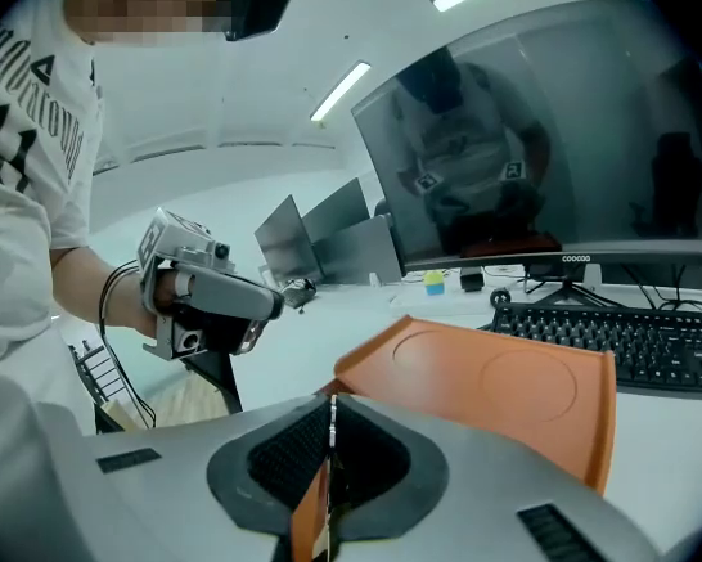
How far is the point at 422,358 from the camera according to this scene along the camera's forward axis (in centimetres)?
19.6

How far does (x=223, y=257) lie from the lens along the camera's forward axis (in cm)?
22.9

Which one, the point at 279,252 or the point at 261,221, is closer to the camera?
the point at 279,252

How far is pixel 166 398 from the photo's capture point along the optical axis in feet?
5.115

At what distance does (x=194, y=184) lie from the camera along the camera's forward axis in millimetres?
2485

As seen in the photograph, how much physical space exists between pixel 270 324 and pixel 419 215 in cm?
65.8

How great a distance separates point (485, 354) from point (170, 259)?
338mm

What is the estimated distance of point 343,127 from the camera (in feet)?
12.302

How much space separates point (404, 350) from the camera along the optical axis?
0.712 ft

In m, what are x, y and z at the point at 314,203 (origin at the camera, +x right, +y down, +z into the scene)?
(-0.722, -1.577, 3.788)

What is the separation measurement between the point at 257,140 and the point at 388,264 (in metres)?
4.180

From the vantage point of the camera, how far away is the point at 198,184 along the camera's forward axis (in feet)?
8.283

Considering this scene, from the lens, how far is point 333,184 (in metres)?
4.117

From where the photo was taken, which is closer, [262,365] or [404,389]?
[404,389]

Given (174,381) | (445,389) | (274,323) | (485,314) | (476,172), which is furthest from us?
(174,381)

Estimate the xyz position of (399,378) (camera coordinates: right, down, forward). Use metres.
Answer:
(0.049, 0.096, 0.177)

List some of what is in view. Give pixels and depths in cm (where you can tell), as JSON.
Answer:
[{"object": "container", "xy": [496, 380], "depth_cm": 13.6}, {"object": "dark monitor", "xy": [536, 136]}, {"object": "keyboard", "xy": [639, 337]}]

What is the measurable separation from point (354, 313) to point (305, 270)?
0.432 meters
